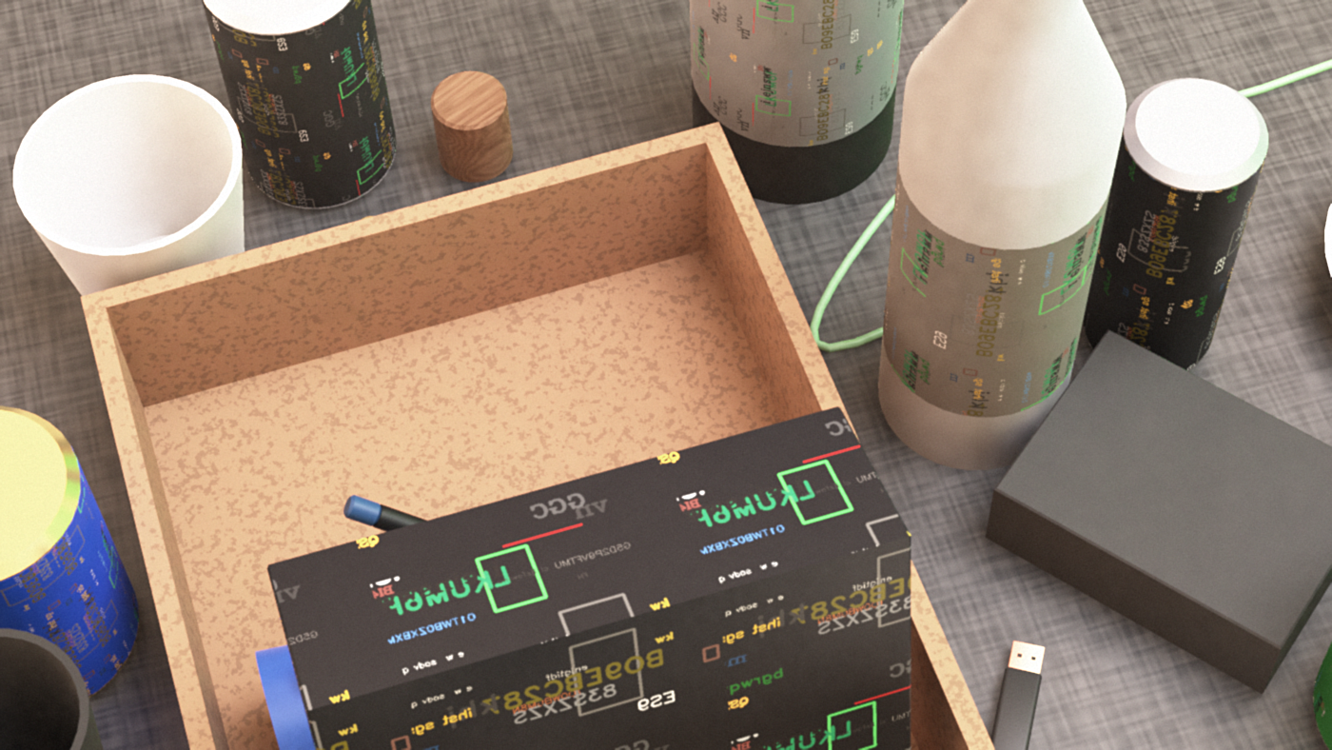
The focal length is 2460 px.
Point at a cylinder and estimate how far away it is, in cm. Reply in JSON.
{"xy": [472, 126], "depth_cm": 103.5}
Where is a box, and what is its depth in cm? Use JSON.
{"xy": [1175, 509], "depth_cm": 92.6}
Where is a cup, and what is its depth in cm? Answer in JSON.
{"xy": [132, 181], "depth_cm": 102.4}
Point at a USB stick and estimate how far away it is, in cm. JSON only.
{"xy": [1018, 698], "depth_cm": 91.8}
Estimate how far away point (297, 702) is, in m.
0.858
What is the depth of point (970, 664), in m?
0.935
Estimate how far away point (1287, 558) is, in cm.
91.3
